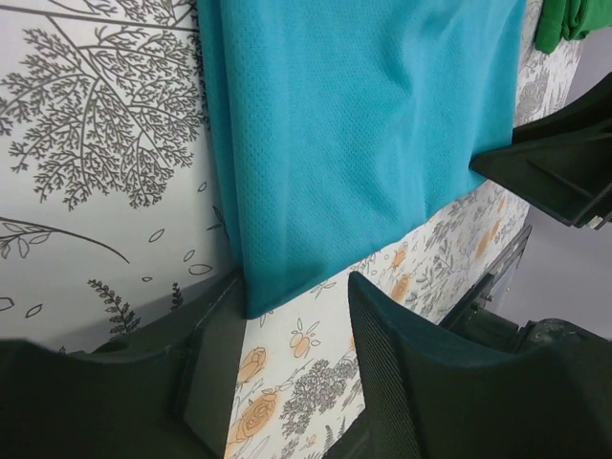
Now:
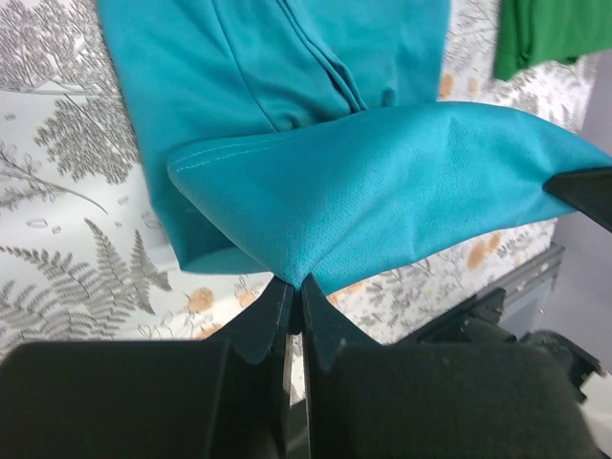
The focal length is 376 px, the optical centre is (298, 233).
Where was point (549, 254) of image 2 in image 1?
[520, 234]
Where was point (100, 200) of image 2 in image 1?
[118, 240]
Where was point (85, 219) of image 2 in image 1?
[90, 279]
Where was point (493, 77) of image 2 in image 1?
[532, 48]
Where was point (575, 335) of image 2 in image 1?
[536, 309]
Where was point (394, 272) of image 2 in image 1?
[428, 275]
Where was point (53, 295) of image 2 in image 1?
hidden
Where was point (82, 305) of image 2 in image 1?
hidden
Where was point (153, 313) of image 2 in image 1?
hidden
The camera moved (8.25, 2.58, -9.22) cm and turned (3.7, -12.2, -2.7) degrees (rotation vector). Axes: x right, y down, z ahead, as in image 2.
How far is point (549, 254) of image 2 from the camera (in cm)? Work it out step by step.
Same point in image 1: (520, 234)
Lens distortion: small
Corrected for the turn = (520, 234) rotated by (-3.7, 12.2, 2.7) degrees = (646, 275)
Disparity in x = 646 - 549 = 97 px
Pixels from centre = 646 - 298 = 348 px
Depth = (focal length × move right - pixels from centre × move ahead) / disparity = (376 × 8.25 - 348 × (-9.22)) / 97 = (3102 - (-3208.56)) / 97 = 6310.56 / 97 = 65.1 cm
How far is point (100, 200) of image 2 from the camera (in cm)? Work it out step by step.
Same point in image 1: (118, 240)
Lens distortion: small
Corrected for the turn = (118, 240) rotated by (-3.7, 12.2, 2.7) degrees = (208, 257)
Disparity in x = 208 - 100 = 108 px
Pixels from centre = 208 - 298 = -90 px
Depth = (focal length × move right - pixels from centre × move ahead) / disparity = (376 × 8.25 - (-90) × (-9.22)) / 108 = (3102 - 829.8) / 108 = 2272.2 / 108 = 21.0 cm
